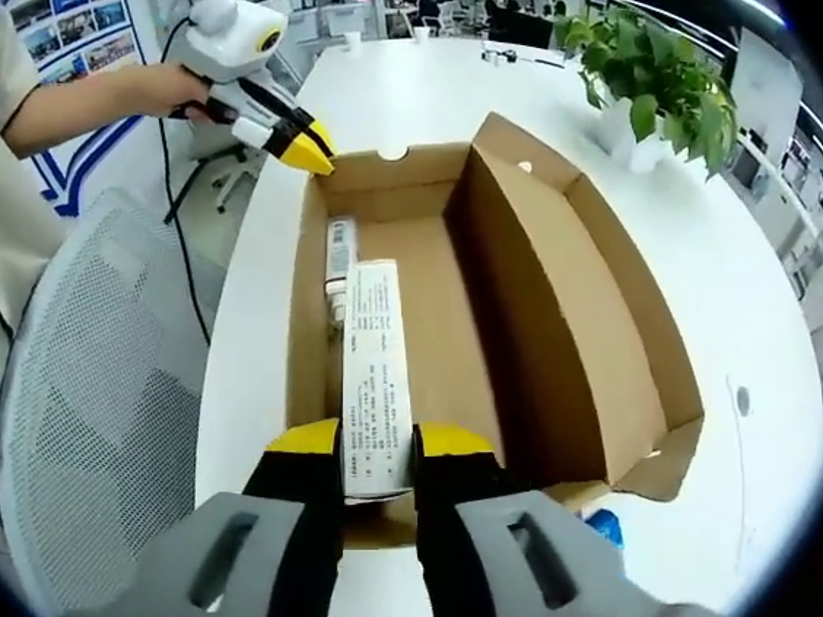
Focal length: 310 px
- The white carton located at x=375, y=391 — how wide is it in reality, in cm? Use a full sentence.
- The breadth of the white carton located at x=375, y=391 is about 2.5 cm.
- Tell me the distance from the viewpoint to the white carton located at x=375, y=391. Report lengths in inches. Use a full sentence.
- In this image, the depth of the white carton located at x=375, y=391 is roughly 4.5 in.
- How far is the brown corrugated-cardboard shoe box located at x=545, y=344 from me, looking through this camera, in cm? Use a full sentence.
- The z-distance from the camera to the brown corrugated-cardboard shoe box located at x=545, y=344 is 17.2 cm.
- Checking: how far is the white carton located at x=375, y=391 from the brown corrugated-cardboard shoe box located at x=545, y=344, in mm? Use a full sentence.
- From the white carton located at x=375, y=391 to the brown corrugated-cardboard shoe box located at x=545, y=344 it is 120 mm.
